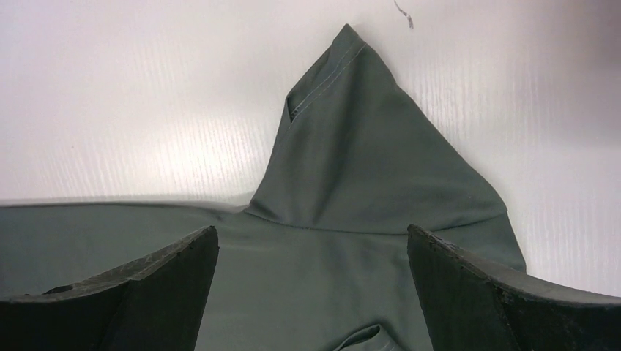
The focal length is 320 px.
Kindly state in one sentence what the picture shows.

The picture shows two black gripper fingers over a dark grey-green cloth item lying on a pale surface.

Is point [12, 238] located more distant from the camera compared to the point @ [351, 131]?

Yep

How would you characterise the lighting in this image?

Bright, with a soft glare.

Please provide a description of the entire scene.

A dark grey-green piece of fabric, possibly a garment, lies on a pale, smooth surface, with one part extending upward to a point and visible creases and folds. Two black gripper fingers enter from the lower left and lower right. A small dark mark or thread is visible on the pale surface near the top, and a soft shadow falls in the upper right corner.

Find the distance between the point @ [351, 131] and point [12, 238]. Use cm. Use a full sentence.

In the real scene, the point @ [351, 131] and point [12, 238] are separated by 32.2 centimetres, point to point.

